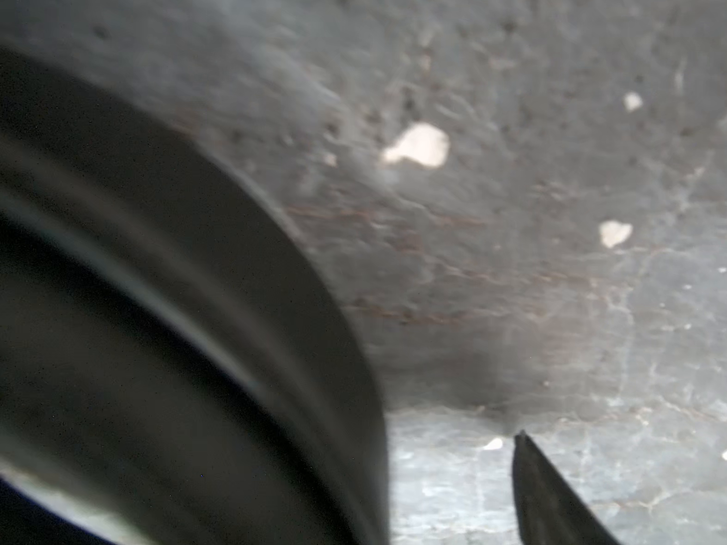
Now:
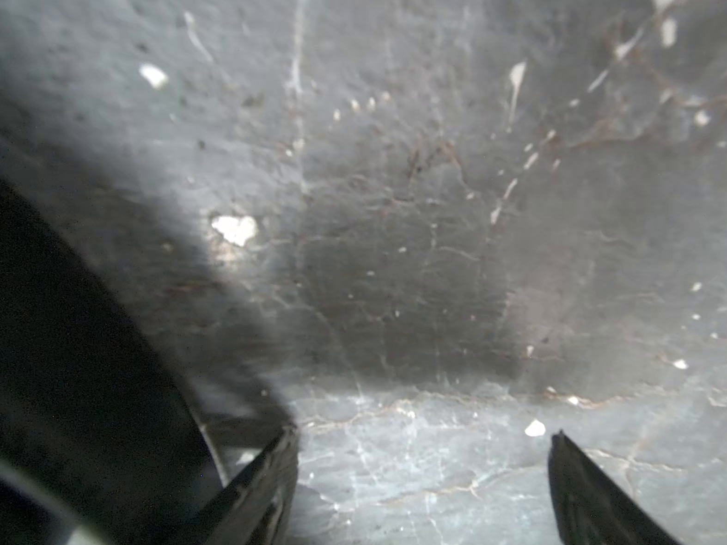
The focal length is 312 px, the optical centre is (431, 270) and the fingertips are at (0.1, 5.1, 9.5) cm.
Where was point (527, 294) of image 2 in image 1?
out of view
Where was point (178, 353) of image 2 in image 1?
[505, 335]
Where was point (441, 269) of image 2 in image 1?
out of view
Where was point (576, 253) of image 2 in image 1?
out of view
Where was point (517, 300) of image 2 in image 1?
out of view
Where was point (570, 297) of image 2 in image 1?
out of view
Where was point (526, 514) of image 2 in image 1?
[678, 540]
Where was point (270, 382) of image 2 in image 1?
[557, 374]
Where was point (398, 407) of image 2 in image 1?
[639, 413]
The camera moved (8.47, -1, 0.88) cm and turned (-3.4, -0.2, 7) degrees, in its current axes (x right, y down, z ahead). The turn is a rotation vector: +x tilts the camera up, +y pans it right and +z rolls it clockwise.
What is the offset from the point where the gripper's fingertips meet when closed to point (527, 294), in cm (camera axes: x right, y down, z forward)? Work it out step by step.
Match in image 1: out of view, so can't triangulate
Depth ≈ 8.6 cm
Right of the camera = (x - centre x) × depth / focal length = (527 - 431) × 8.6 / 312 = 2.6 cm
Down from the camera = (y - centre y) × depth / focal length = (294 - 270) × 8.6 / 312 = 0.7 cm
From the fingertips = (right, down, depth) - fingertips = (2.6, 0.7, 8.6) - (0.1, 5.1, 9.5) = (2.5, -4.4, -0.9) cm
Is that point where the fingertips would close? no
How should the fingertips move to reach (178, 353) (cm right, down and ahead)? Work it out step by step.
Match in image 1: (505, 335)
Lens distortion: small
Without the rotation = (505, 335) rotated by (3.4, 0.2, -7) degrees = (512, 307)
Disparity in x = 512 - 178 = 334 px
Pixels from centre = 512 - 431 = 81 px
Depth = (focal length × move right - pixels from centre × move ahead) / disparity = (312 × 8.47 - 81 × 0.88) / 334 = (2642.64 - 71.28) / 334 = 2571.36 / 334 = 7.7 cm
Right of the camera ≈ -6.2 cm
Down from the camera ≈ 1.9 cm
From the fingertips = (right, down, depth) - fingertips = (-6.2, 1.9, 7.7) - (0.1, 5.1, 9.5) = (-6.3, -3.2, -1.8) cm
Is that point where the fingertips would close? no
